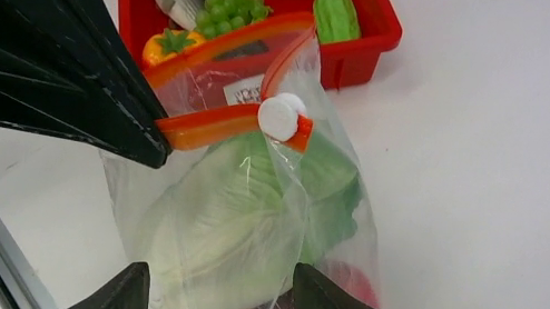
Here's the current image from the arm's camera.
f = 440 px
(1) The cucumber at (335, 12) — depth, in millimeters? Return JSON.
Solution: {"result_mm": 496}
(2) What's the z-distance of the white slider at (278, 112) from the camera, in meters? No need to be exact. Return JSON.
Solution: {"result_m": 0.15}
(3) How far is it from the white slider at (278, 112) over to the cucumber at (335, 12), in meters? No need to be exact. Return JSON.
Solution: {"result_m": 0.41}
